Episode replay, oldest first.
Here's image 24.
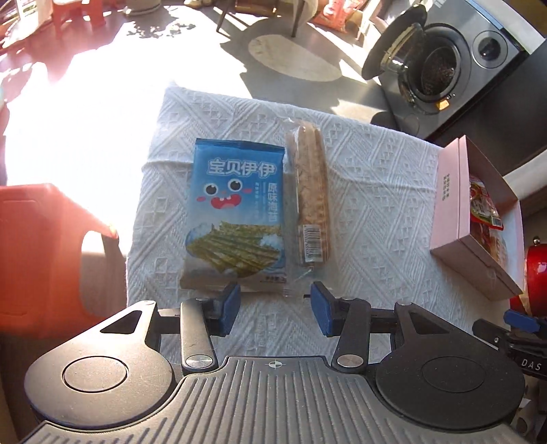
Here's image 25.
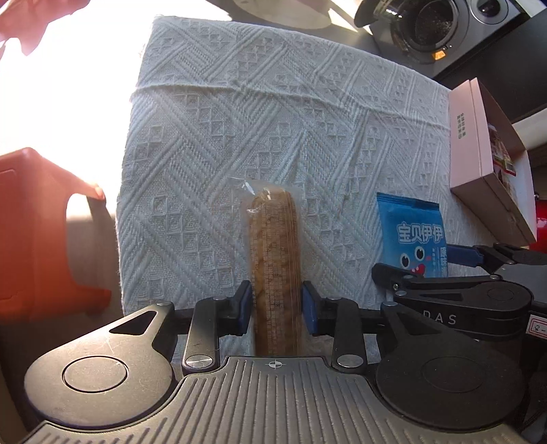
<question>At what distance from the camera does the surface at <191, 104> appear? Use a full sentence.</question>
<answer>In this image, the depth of the surface at <191, 104> is roughly 176 millimeters.</answer>
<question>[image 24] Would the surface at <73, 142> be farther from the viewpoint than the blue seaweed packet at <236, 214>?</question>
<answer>Yes.</answer>
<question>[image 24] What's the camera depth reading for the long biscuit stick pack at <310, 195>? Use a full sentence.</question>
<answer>Relative to the camera, the long biscuit stick pack at <310, 195> sits at a depth of 223 millimeters.</answer>
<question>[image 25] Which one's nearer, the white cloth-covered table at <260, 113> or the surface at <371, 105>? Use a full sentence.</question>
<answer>In the depth comparison of the white cloth-covered table at <260, 113> and the surface at <371, 105>, the closer one is the white cloth-covered table at <260, 113>.</answer>
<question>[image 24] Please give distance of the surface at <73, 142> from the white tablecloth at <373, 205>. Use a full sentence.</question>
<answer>The real-world distance between the surface at <73, 142> and the white tablecloth at <373, 205> is approximately 1041 millimeters.</answer>
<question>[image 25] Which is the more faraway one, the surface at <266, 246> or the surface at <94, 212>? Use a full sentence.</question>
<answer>Measured from the camera, the farther of the surface at <266, 246> and the surface at <94, 212> is the surface at <94, 212>.</answer>
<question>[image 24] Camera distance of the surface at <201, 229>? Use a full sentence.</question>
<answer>The surface at <201, 229> has a depth from the camera of 202 millimeters.</answer>
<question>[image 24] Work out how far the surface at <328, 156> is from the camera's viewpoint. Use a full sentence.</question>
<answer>The camera depth at the surface at <328, 156> is 283 millimeters.</answer>
